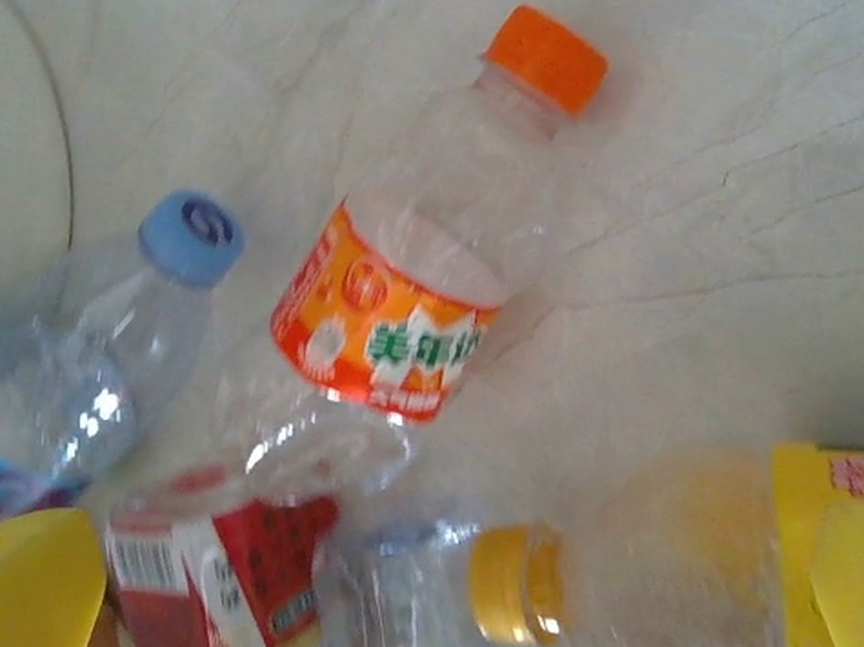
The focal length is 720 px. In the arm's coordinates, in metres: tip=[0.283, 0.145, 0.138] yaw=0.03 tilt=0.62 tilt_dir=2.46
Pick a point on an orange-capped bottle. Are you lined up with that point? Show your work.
Orange-capped bottle: at (415, 289)
Where the gripper would land if it went straight down: (664, 365)
Error right in the picture ≈ -0.050 m
Error up in the picture ≈ 0.025 m
Picture right, in the arm's axes = (cos(yaw), sin(yaw)) = (cos(0.03), sin(0.03)) = (1.000, 0.030)
Picture up, in the arm's axes = (-sin(yaw), cos(yaw)) = (-0.030, 1.000)
Move = error right · picture right + error up · picture up = -0.050 · (1.000, 0.030) + 0.025 · (-0.030, 1.000) = (-0.051, 0.024) m
Goal = tip + move = (0.283, 0.145) + (-0.051, 0.024) = (0.232, 0.169) m
Distance to move = √((-0.051)² + 0.024²) = 0.056 m
Lined up (within 0.02 m)? 0.056 ≥ 0.02, so no
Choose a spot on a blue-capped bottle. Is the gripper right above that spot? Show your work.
Blue-capped bottle: at (51, 380)
Where the gripper would land if it went straight down: (664, 365)
Error right in the picture ≈ -0.208 m
Error up in the picture ≈ -0.014 m
Picture right, in the arm's axes = (cos(yaw), sin(yaw)) = (cos(0.03), sin(0.03)) = (1.000, 0.030)
Picture up, in the arm's axes = (-sin(yaw), cos(yaw)) = (-0.030, 1.000)
Move = error right · picture right + error up · picture up = -0.208 · (1.000, 0.030) + (-0.014) · (-0.030, 1.000) = (-0.208, -0.020) m
Goal = tip + move = (0.283, 0.145) + (-0.208, -0.020) = (0.075, 0.125) m
Distance to move = √((-0.208)² + (-0.020)²) = 0.209 m
Lined up (within 0.02 m)? 0.209 ≥ 0.02, so no
